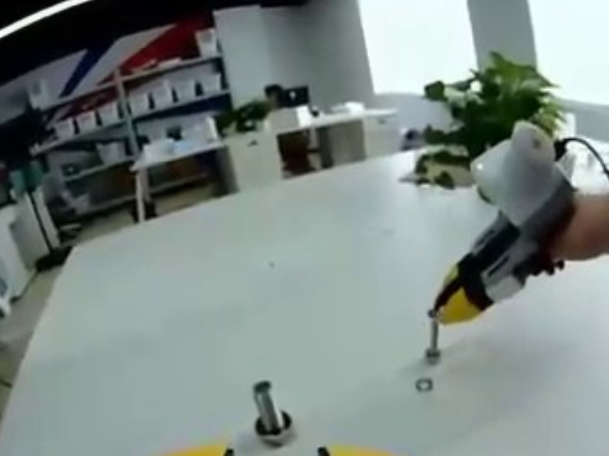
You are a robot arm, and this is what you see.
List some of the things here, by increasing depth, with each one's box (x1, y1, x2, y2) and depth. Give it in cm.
- green potted plant: [414, 53, 563, 186]; 75.6 cm
- white desk: [131, 138, 225, 222]; 305.4 cm
- green potted plant: [215, 99, 272, 133]; 338.0 cm
- white storage bin: [195, 28, 218, 57]; 466.3 cm
- white storage bin: [98, 101, 121, 126]; 469.7 cm
- white storage bin: [128, 92, 151, 117]; 476.7 cm
- white storage bin: [149, 80, 174, 108]; 480.4 cm
- white storage bin: [172, 80, 197, 103]; 486.7 cm
- white storage bin: [96, 142, 126, 165]; 491.7 cm
- white storage bin: [197, 71, 224, 96]; 497.0 cm

